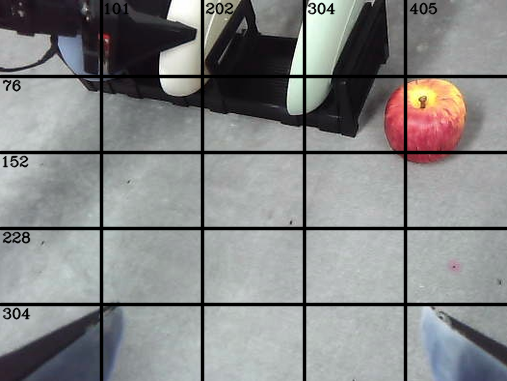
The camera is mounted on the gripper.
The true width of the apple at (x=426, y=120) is 2.7 inches.
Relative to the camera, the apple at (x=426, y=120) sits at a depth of 14.8 inches.
